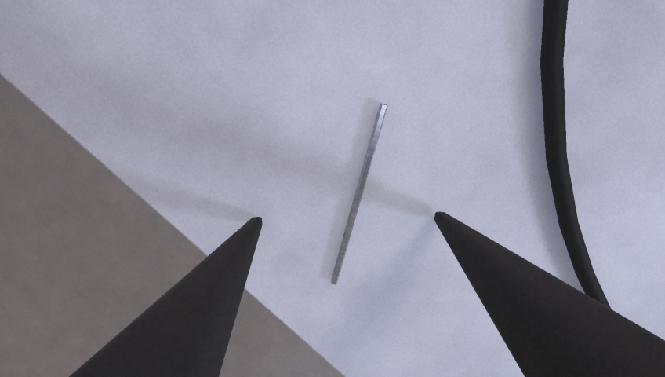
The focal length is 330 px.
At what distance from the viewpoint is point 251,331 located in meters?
0.942

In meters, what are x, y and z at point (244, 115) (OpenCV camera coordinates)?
(-0.032, -0.026, 0.122)

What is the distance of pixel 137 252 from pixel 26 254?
269 millimetres

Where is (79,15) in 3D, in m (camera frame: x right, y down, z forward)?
(-0.082, -0.056, 0.108)

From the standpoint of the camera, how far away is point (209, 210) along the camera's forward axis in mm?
134

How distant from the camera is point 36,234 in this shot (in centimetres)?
80.9

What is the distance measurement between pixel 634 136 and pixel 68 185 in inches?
38.01

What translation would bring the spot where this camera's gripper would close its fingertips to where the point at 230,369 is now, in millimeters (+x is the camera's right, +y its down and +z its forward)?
(-309, 522, 852)

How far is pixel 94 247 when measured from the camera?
828 millimetres

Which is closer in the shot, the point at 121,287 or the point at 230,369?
the point at 121,287

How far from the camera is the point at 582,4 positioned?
113 mm

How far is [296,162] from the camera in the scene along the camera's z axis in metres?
0.129

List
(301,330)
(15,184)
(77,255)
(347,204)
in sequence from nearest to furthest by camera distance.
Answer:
(347,204) → (301,330) → (15,184) → (77,255)

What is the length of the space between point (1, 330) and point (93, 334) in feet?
0.780

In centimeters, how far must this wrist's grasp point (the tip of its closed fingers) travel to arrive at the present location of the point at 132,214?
82.3

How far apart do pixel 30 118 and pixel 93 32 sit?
2.728 ft

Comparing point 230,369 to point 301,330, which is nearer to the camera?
point 301,330

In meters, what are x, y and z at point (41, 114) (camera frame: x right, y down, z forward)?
(-0.619, -0.157, 0.711)

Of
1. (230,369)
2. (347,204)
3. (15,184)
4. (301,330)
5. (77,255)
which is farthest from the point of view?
(230,369)

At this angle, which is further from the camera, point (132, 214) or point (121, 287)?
point (121, 287)

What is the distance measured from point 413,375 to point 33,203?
960 millimetres

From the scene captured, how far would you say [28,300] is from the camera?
0.876 metres

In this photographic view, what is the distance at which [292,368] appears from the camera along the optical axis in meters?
0.998

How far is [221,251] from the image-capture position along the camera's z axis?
102 mm
